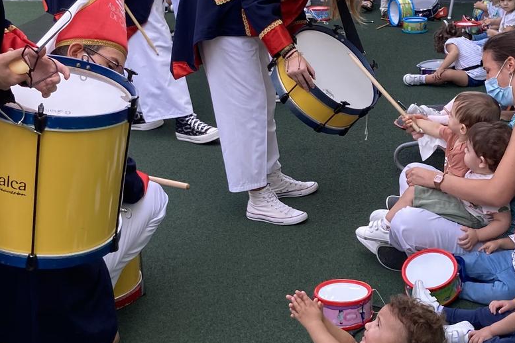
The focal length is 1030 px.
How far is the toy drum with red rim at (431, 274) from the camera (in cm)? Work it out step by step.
Edge pixels: (401, 276), (460, 276)
Physical size ~ 23.9 cm
Size in the image = 460 - 401 = 59 px
Depth = focal length * physical size / size in the image = 1030 * 23.9 / 59 = 417.2 cm
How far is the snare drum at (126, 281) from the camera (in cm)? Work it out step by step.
Edge pixels: (139, 254), (118, 308)
Physical size ~ 23.7 cm
Size in the image = sqrt((139 - 118)**2 + (308 - 254)**2) = 58 px
Depth = focal length * physical size / size in the image = 1030 * 23.7 / 58 = 420.9 cm
